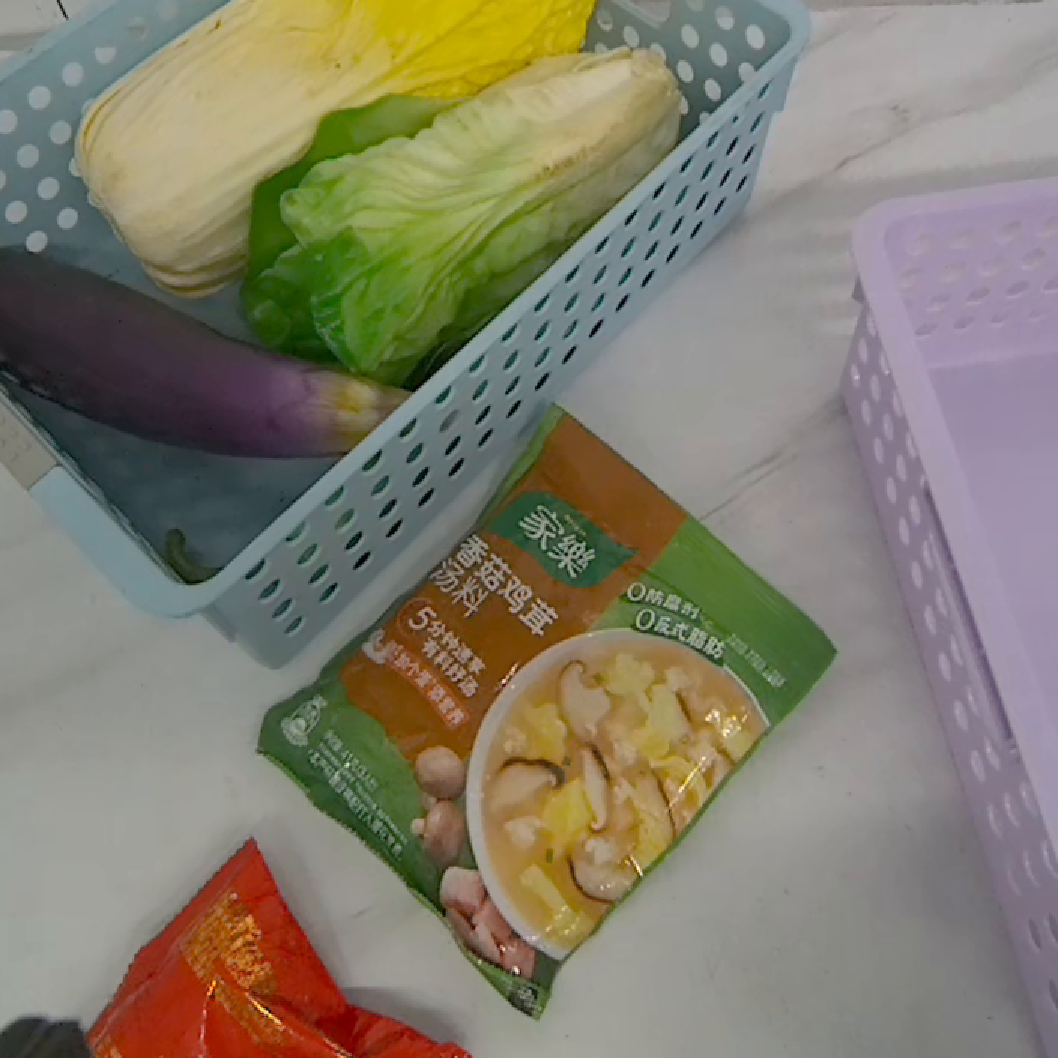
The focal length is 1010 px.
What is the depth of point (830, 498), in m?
0.367
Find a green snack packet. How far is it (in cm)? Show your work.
Position in the image: (537, 720)
Edge pixels: (396, 872), (703, 526)
Apparent size = √((703 - 396)² + (872 - 526)²) = 463 px
Actual size ≈ 14.3 cm
Distance = focal length × actual size / apparent size = 1010 × 14.3 / 463 = 31.2 cm
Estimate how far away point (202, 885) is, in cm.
31.3
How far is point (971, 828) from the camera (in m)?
0.316
